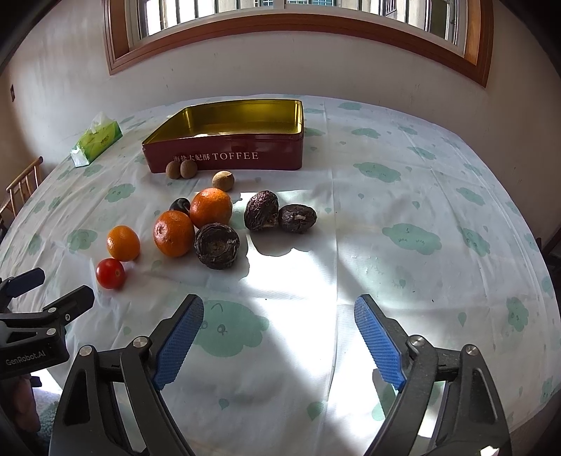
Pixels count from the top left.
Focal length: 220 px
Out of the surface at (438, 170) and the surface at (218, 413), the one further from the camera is the surface at (438, 170).
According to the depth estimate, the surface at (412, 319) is 0.144 metres from the camera.
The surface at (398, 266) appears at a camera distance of 0.176 metres.
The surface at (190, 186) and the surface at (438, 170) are 0.400 metres apart.
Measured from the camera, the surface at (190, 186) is 0.252 metres away.
